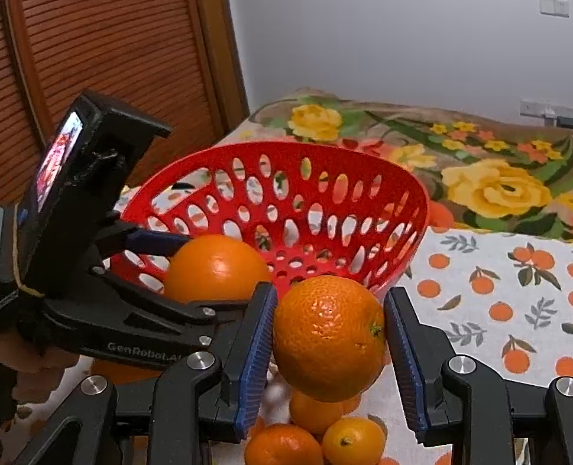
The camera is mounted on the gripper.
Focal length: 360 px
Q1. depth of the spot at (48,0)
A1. 66.1 centimeters from the camera.

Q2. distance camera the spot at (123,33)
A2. 92.0 centimeters or so.

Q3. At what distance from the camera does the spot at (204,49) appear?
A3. Approximately 123.6 centimeters.

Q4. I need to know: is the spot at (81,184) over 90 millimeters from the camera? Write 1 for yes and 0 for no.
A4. 1

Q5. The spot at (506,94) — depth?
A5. Maybe 166.4 centimeters.

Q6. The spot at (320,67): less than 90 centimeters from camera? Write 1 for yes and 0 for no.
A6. 0

